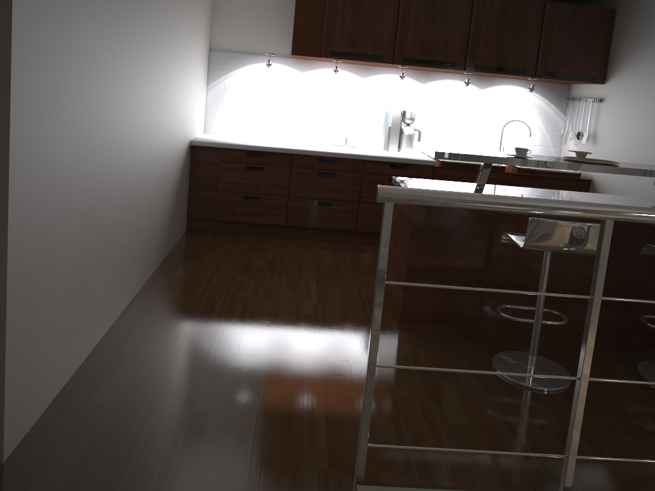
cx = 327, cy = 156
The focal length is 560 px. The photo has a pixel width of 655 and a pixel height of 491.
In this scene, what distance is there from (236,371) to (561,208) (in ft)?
5.40

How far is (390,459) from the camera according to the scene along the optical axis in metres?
2.09

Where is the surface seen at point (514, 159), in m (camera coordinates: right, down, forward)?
(0.99, 0.02, 2.97)

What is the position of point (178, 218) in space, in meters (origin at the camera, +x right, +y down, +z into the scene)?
(-1.20, 0.50, 4.50)

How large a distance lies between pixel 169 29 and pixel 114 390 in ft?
7.41

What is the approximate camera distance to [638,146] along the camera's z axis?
4.29 meters

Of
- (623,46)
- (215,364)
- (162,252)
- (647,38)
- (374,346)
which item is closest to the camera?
(374,346)

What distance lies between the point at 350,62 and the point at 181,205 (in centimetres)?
200

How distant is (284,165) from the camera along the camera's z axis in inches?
189

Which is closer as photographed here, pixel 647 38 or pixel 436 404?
pixel 436 404

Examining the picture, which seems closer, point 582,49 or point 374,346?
point 374,346

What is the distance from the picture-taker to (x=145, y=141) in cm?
333

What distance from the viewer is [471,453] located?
217 centimetres

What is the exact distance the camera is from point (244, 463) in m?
2.00

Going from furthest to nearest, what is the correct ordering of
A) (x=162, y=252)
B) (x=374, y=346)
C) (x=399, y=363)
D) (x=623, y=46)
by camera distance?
1. (x=623, y=46)
2. (x=162, y=252)
3. (x=399, y=363)
4. (x=374, y=346)

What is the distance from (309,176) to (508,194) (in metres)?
1.85

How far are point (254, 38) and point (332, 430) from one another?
3825 mm

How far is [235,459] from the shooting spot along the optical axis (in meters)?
2.01

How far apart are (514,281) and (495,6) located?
2.48 meters

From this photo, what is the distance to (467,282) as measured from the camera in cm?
323

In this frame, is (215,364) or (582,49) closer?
(215,364)

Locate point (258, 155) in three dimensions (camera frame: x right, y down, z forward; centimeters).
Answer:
(-59, 0, 479)

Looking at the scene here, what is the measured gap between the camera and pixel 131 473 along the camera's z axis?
74.9 inches
